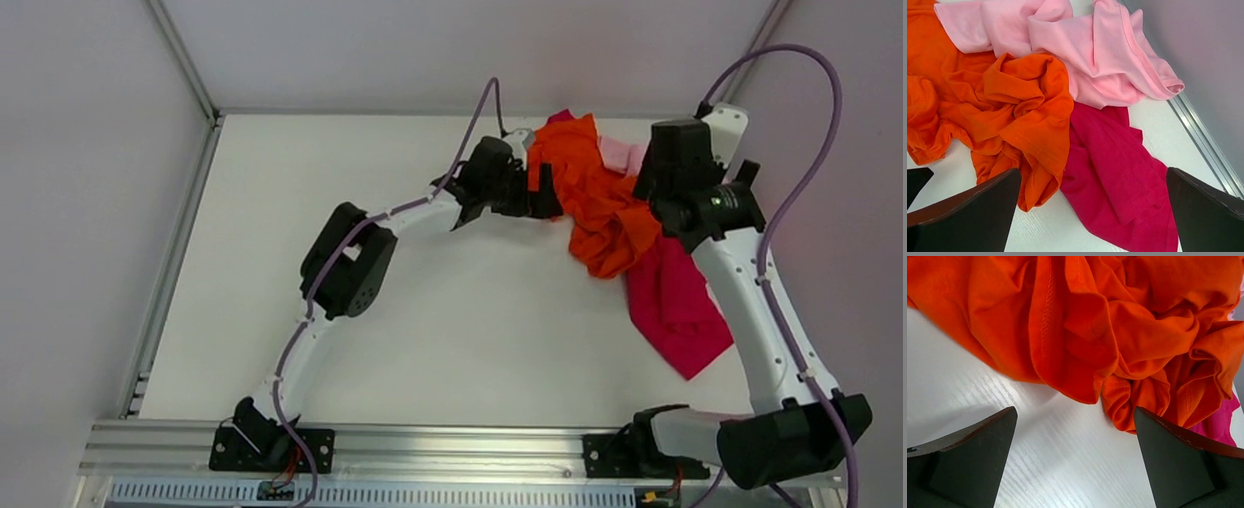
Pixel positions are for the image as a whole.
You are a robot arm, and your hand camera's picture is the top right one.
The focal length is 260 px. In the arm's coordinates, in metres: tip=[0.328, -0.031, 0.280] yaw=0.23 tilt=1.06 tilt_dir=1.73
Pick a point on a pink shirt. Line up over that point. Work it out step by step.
Pink shirt: at (1081, 42)
Going straight down, the gripper lands at: (1075, 183)
Error right in the image ≈ 0.003 m
Error up in the image ≈ 0.193 m
Image right, in the arm's axes = (cos(yaw), sin(yaw)) = (cos(0.23), sin(0.23)) = (0.974, 0.228)
Image up, in the arm's axes = (-sin(yaw), cos(yaw)) = (-0.228, 0.974)
Move = error right · image right + error up · image up = 0.003 · (0.974, 0.228) + 0.193 · (-0.228, 0.974) = (-0.041, 0.189) m
Goal = tip + move = (0.328, -0.031) + (-0.041, 0.189) = (0.287, 0.158) m
Distance to move = √((-0.041)² + 0.189²) = 0.193 m
Lined up before the move (within 0.02 m)? 0.193 ≥ 0.02, so no
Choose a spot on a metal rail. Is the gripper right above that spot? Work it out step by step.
Metal rail: at (1205, 147)
Going straight down, the gripper lands at: (1075, 183)
Error right in the image ≈ 0.241 m
Error up in the image ≈ 0.068 m
Image right, in the arm's axes = (cos(yaw), sin(yaw)) = (cos(0.23), sin(0.23)) = (0.974, 0.228)
Image up, in the arm's axes = (-sin(yaw), cos(yaw)) = (-0.228, 0.974)
Move = error right · image right + error up · image up = 0.241 · (0.974, 0.228) + 0.068 · (-0.228, 0.974) = (0.219, 0.121) m
Goal = tip + move = (0.328, -0.031) + (0.219, 0.121) = (0.547, 0.090) m
Distance to move = √(0.219² + 0.121²) = 0.250 m
Lined up (within 0.02 m)? 0.250 ≥ 0.02, so no
